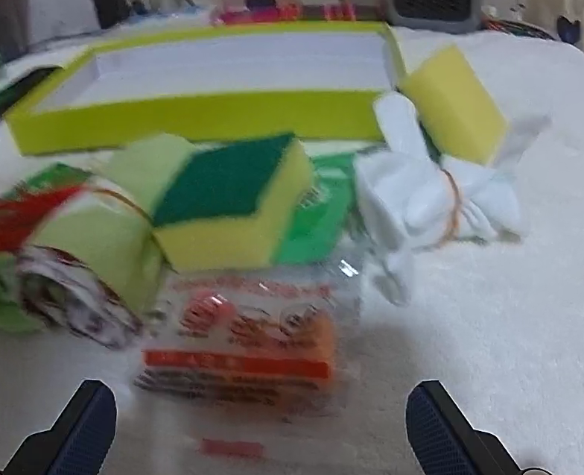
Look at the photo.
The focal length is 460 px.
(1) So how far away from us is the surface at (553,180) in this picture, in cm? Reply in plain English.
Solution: Along the camera's viewing axis, the surface at (553,180) is 23.5 centimeters out.
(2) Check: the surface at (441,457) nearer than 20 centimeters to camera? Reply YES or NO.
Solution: YES
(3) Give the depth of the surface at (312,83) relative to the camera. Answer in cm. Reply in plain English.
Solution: From the lens, the surface at (312,83) is about 33.7 centimeters away.
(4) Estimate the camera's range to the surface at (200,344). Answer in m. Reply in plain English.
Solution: The camera is separated from the surface at (200,344) by 0.147 meters.
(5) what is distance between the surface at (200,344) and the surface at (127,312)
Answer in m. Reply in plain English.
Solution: In the real scene, the surface at (200,344) and the surface at (127,312) are separated by 0.029 meters, point to point.
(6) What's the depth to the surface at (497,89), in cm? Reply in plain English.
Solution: The surface at (497,89) is at a depth of 33.5 centimeters.
